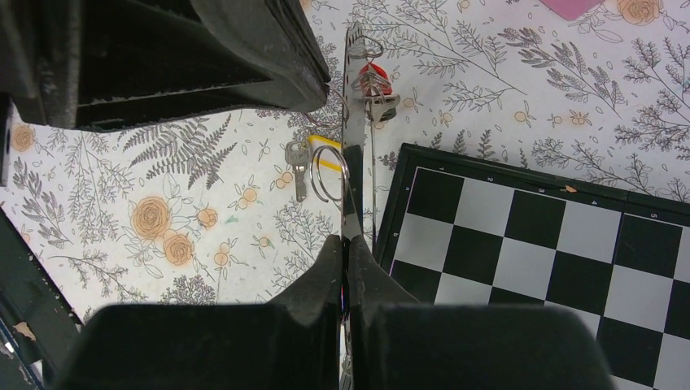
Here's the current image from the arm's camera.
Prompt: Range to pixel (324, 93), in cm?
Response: 12.6 cm

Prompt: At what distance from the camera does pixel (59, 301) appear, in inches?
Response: 12.9 in

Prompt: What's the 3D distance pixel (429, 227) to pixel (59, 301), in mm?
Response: 346 mm

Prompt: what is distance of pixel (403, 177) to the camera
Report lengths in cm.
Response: 26.7 cm

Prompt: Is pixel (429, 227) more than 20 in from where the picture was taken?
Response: nope

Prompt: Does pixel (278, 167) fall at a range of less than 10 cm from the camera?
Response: nope

